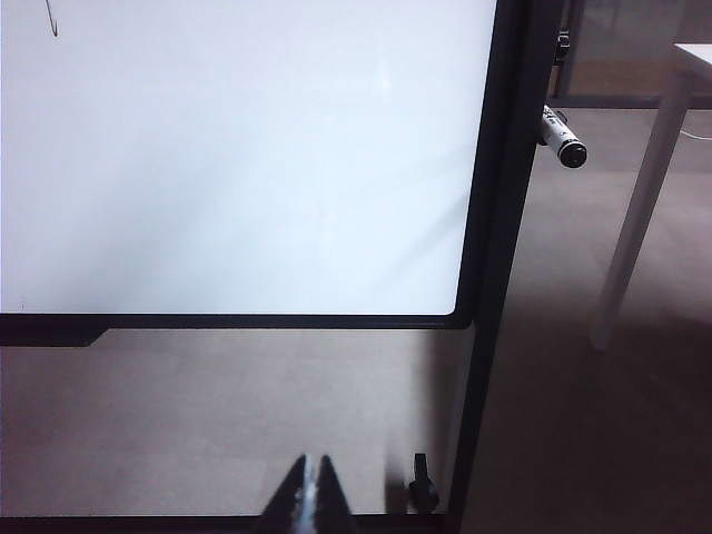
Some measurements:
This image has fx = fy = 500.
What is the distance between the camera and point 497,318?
Maybe 0.434 metres.
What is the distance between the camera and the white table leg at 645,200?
Maybe 1.168 metres.
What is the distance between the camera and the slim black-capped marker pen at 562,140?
Maybe 0.318 metres.
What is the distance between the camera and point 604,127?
Maybe 2.865 metres.
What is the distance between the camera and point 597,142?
Maybe 2.669 metres.
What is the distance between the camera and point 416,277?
Maybe 0.432 metres.
